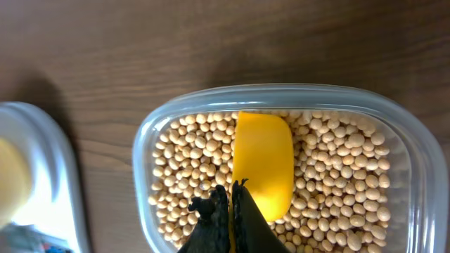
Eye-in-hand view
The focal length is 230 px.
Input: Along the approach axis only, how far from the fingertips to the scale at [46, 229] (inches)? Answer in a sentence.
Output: Looking down the gripper's axis, the fingertips are behind the scale at [46, 229] by 5.1 inches.
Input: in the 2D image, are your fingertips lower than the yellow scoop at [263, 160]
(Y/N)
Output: Y.
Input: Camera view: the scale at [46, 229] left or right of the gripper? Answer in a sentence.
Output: To reach the scale at [46, 229], the hand has to go left.
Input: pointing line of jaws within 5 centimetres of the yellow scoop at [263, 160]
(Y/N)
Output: Y
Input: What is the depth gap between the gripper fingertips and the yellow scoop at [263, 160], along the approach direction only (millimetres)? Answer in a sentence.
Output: For the fingertips to be even with the yellow scoop at [263, 160], the arm must advance 27 millimetres.
